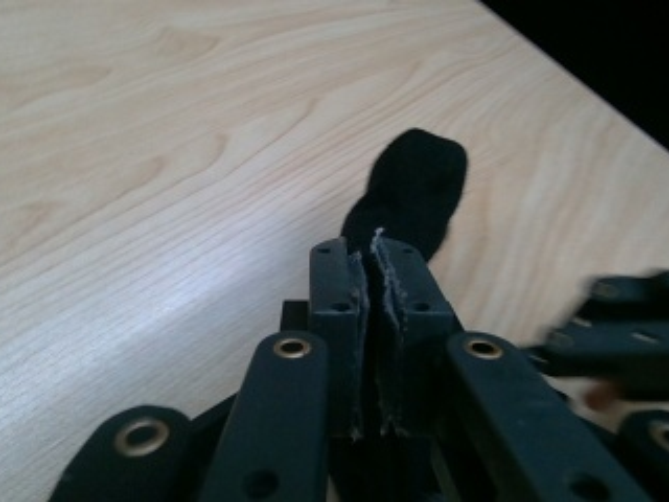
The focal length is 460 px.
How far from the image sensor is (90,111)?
0.617ft

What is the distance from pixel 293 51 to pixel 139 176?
0.139 m

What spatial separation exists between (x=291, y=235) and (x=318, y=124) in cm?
7.8

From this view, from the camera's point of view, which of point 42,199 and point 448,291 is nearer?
point 42,199

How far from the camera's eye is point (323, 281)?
8.8 cm

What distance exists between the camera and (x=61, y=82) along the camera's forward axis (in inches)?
7.51

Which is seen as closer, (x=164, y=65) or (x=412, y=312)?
(x=412, y=312)

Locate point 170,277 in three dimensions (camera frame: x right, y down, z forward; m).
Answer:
(-0.059, 0.009, 0.160)

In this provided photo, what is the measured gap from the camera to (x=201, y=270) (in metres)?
0.166

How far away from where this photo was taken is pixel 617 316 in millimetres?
131

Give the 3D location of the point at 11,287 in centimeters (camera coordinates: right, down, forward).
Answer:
(-10.2, 1.2, 13.8)

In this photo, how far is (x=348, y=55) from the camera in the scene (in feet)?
0.954

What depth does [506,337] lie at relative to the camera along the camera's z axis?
204 millimetres

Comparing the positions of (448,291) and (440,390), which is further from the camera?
(448,291)

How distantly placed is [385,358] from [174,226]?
11.6 cm

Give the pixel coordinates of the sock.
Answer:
(410, 189)

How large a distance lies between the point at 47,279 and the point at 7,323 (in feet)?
0.058

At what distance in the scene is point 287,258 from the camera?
7.24 inches
